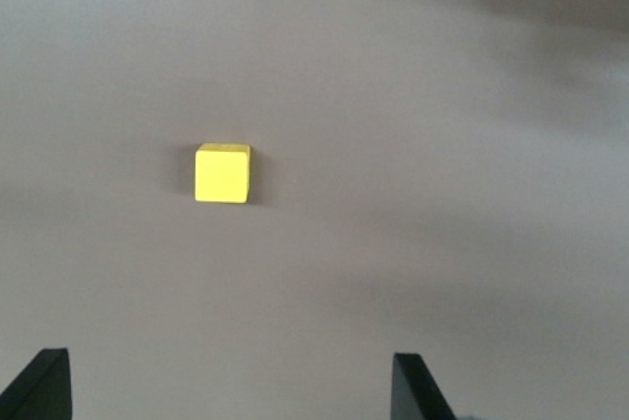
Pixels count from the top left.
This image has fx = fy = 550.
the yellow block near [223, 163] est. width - 5.0 cm
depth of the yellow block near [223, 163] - 51.8 cm
